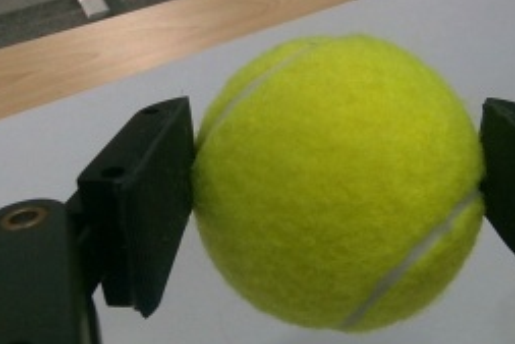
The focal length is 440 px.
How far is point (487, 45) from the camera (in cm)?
36.0
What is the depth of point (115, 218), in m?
0.075
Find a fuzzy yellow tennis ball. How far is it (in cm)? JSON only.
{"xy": [338, 167], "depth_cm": 8.7}
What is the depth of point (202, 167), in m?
0.102
